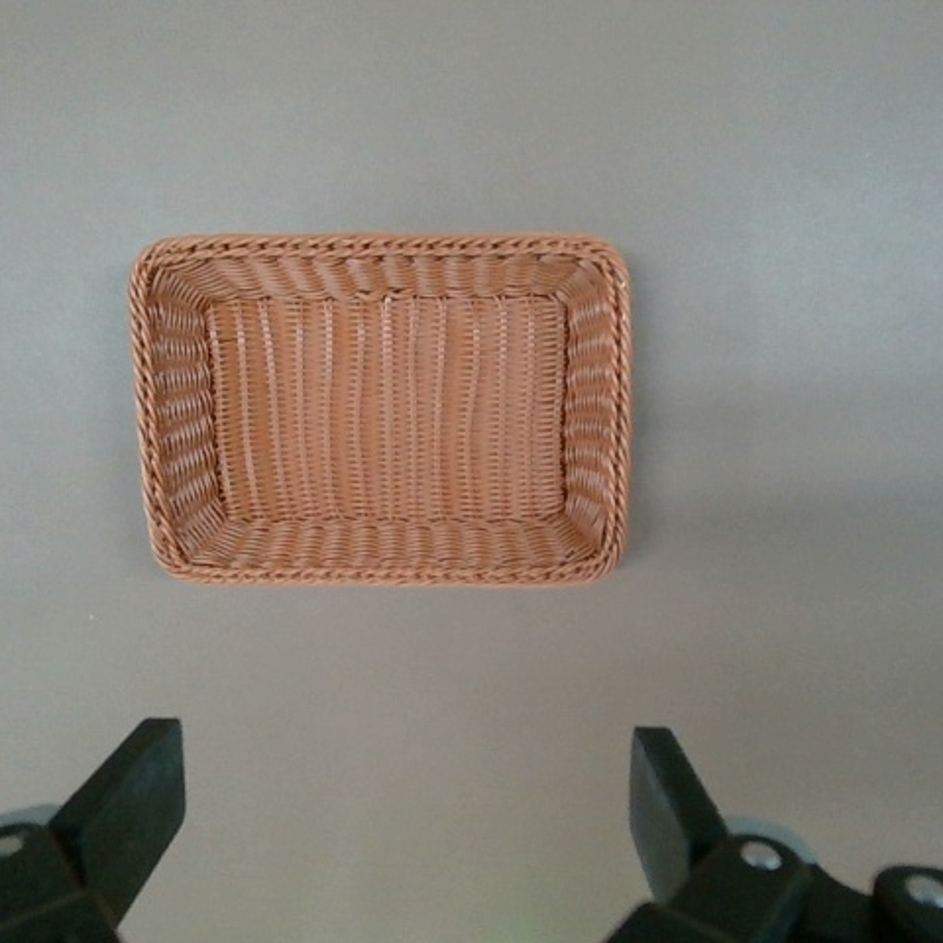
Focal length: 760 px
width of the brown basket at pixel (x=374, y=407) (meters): 0.241
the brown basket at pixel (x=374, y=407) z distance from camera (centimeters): 58.8
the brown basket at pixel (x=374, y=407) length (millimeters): 342
